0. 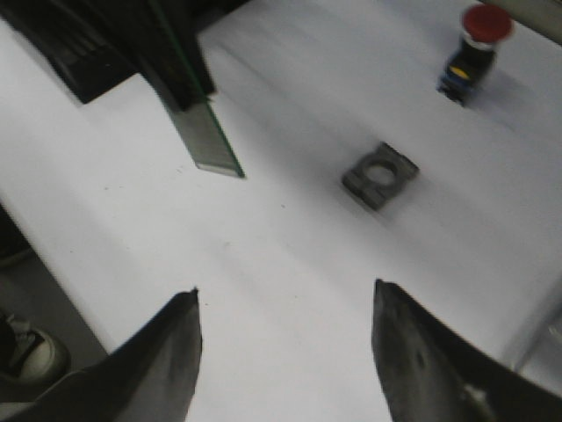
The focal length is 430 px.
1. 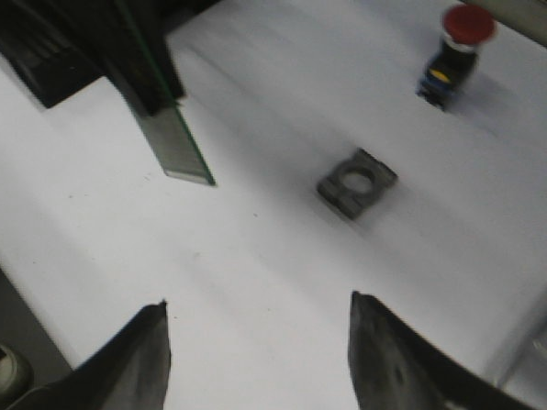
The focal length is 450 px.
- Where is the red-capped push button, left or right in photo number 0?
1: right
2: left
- 1
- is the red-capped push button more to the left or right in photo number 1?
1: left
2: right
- 2
